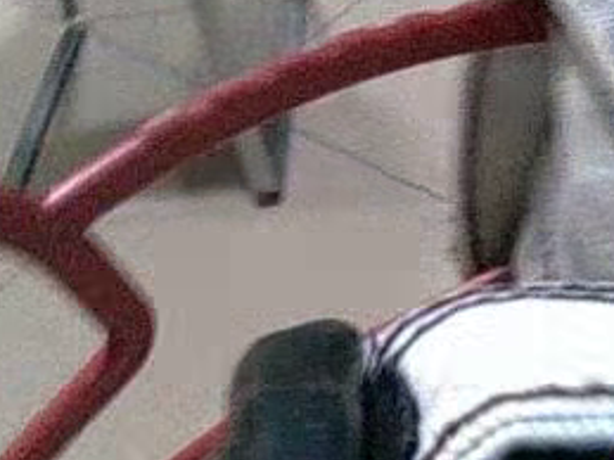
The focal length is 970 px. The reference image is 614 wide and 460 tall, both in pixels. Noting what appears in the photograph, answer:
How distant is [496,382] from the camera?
0.219 ft

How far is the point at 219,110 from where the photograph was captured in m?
0.16

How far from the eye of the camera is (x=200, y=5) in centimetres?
95.0

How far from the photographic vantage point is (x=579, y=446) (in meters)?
0.06
